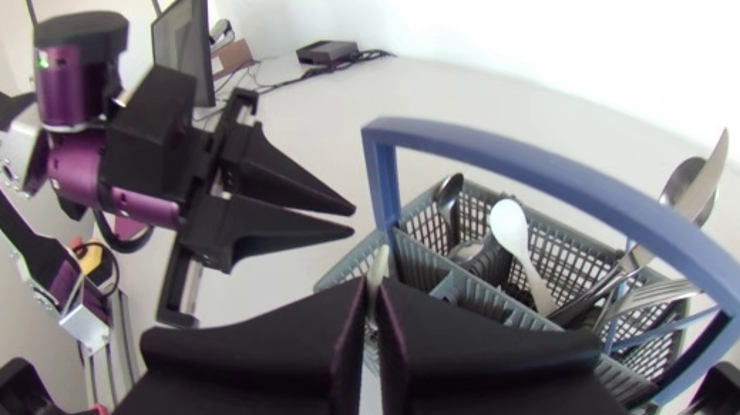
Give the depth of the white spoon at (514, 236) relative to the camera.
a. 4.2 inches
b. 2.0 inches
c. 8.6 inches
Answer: c
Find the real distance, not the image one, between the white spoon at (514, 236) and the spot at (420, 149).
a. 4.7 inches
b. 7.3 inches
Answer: a
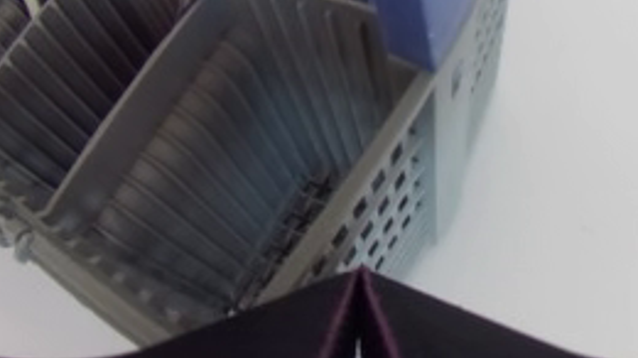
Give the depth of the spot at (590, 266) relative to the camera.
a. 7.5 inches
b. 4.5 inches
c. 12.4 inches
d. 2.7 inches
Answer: a
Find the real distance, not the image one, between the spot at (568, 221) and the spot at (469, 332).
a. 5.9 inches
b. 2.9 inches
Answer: a
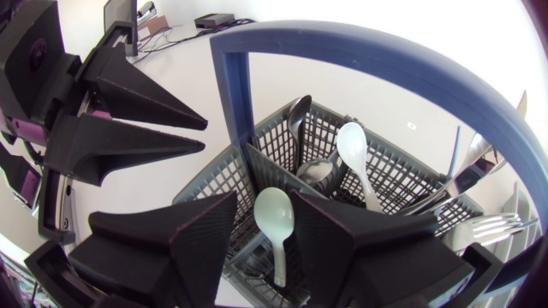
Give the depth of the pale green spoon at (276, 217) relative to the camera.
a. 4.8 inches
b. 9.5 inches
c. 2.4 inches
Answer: a
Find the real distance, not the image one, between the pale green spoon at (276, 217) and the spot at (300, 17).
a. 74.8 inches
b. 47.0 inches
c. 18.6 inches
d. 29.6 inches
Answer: d
